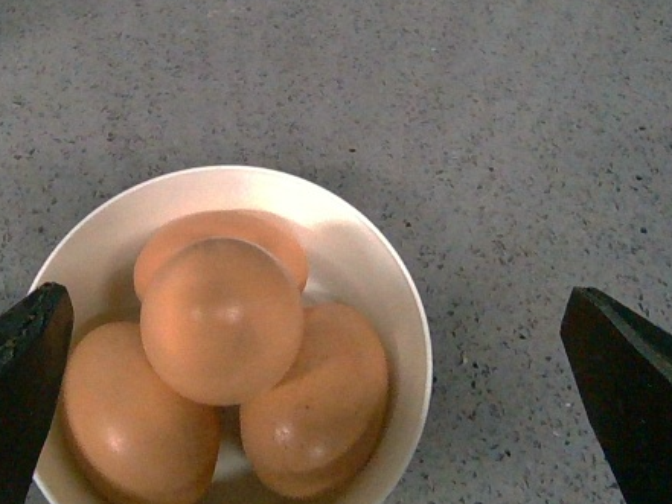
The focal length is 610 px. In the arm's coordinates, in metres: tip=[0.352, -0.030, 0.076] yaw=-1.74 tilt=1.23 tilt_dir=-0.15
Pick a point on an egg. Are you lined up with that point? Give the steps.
Egg: at (221, 320)
Going straight down, the gripper lands at: (296, 444)
Offset right in the picture ≈ -0.018 m
Offset up in the picture ≈ 0.016 m
Picture right, in the arm's axes = (cos(yaw), sin(yaw)) = (cos(-1.74), sin(-1.74)) = (-0.168, -0.986)
Picture up, in the arm's axes = (-sin(yaw), cos(yaw)) = (0.986, -0.168)
Move = offset right × picture right + offset up × picture up = -0.018 × (-0.168, -0.986) + 0.016 × (0.986, -0.168) = (0.019, 0.015) m
Goal = tip + move = (0.352, -0.030) + (0.019, 0.015) = (0.371, -0.015) m
Distance to move = √(0.019² + 0.015²) = 0.024 m
Lined up (within 0.02 m)? 0.024 ≥ 0.02, so no
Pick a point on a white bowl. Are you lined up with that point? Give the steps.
White bowl: at (357, 270)
Going straight down, the gripper lands at: (296, 444)
Offset right in the picture ≈ 0.020 m
Offset up in the picture ≈ 0.054 m
Picture right, in the arm's axes = (cos(yaw), sin(yaw)) = (cos(-1.74), sin(-1.74)) = (-0.168, -0.986)
Picture up, in the arm's axes = (-sin(yaw), cos(yaw)) = (0.986, -0.168)
Move = offset right × picture right + offset up × picture up = 0.020 × (-0.168, -0.986) + 0.054 × (0.986, -0.168) = (0.050, -0.029) m
Goal = tip + move = (0.352, -0.030) + (0.050, -0.029) = (0.402, -0.059) m
Distance to move = √(0.050² + (-0.029)²) = 0.058 m
Lined up (within 0.02 m)? 0.058 ≥ 0.02, so no
